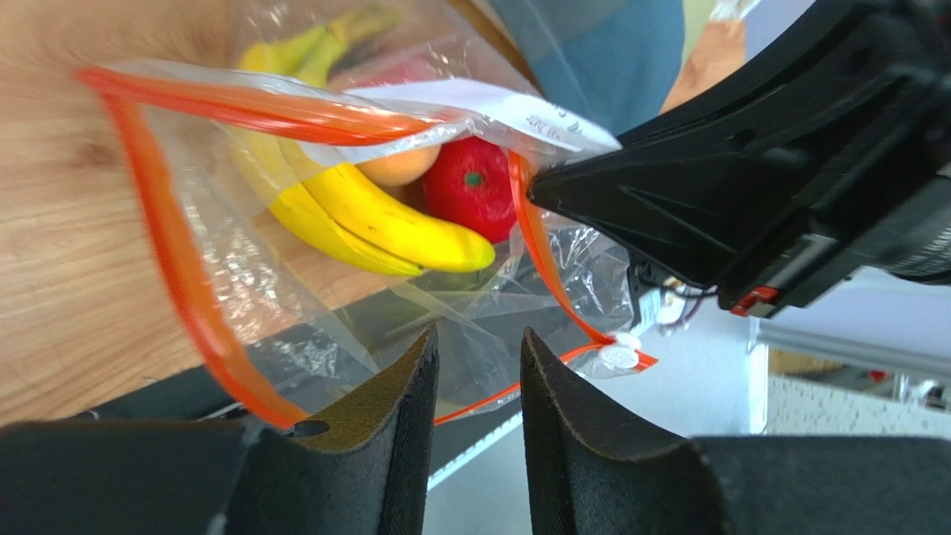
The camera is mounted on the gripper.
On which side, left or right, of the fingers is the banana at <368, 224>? left
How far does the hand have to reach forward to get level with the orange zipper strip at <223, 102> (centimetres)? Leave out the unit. 3.3
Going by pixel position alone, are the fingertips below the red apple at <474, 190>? yep
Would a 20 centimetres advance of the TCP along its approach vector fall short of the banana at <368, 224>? nope
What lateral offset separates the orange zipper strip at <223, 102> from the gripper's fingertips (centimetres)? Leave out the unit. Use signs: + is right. -6.8
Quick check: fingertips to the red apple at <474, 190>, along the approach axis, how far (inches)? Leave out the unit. 5.7
